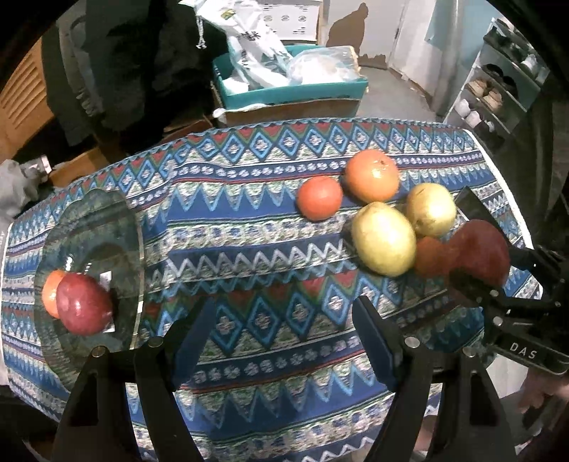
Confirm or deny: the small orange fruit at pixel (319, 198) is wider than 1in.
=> Yes.
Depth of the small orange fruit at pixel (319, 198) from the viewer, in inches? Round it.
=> 8
